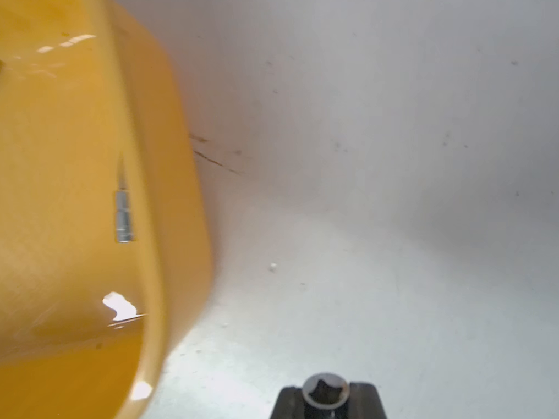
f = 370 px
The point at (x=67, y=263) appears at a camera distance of 17 centimeters.
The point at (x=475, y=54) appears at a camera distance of 15 centimeters.
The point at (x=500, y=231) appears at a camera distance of 15 centimeters.
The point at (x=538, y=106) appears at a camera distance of 15 centimeters.
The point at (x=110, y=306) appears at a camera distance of 17 centimeters.
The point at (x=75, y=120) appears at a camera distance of 17 centimeters.
